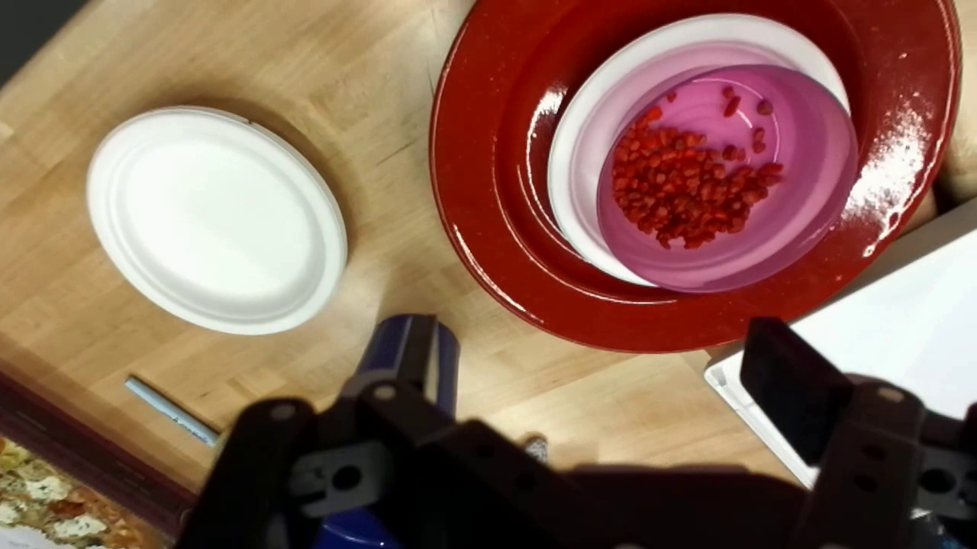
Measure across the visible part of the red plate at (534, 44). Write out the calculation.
Physical size ~ 25.8 cm
Opposite edges: (432, 176), (934, 176)
Size in pixels = 934 - 432 = 502 px
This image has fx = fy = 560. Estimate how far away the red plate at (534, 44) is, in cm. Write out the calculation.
Depth = focal length * physical size / size in pixels = 560 * 25.8 / 502 = 28.8 cm
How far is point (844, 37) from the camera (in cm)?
26.3
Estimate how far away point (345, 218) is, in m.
0.348
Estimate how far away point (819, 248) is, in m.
0.318
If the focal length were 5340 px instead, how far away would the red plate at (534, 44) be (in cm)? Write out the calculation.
Depth = focal length * physical size / size in pixels = 5340 * 25.8 / 502 = 274.4 cm
